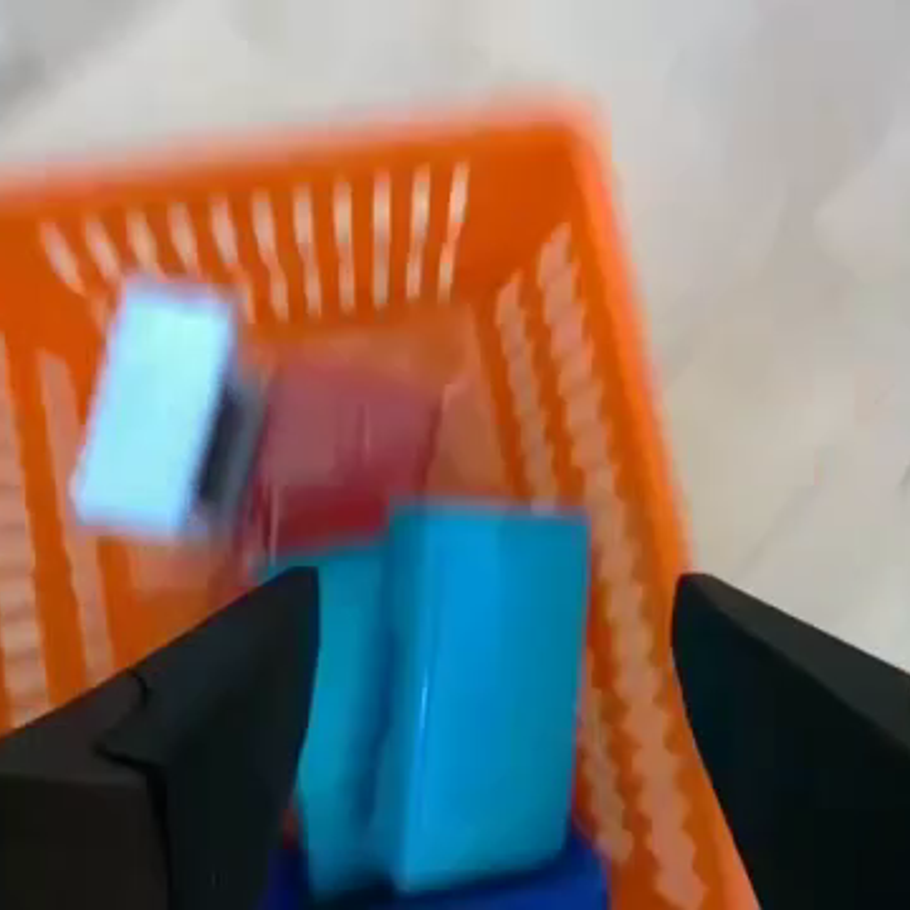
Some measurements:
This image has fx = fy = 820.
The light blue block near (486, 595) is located 27mm from the end effector's fingertips.
